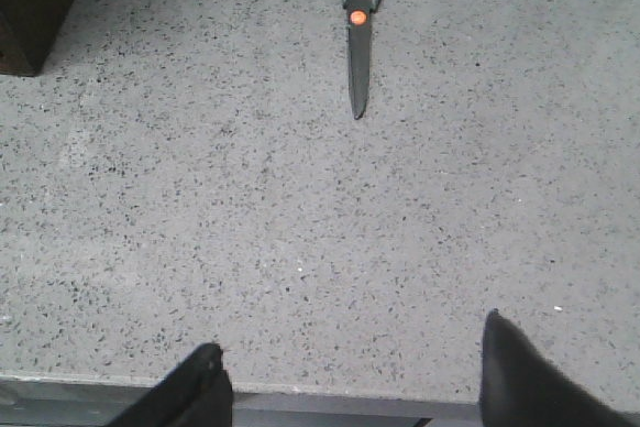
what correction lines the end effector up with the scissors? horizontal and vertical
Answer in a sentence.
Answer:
I'd say 0.6 centimetres right and 8.7 centimetres up.
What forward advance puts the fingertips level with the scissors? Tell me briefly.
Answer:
29.5 centimetres or so.
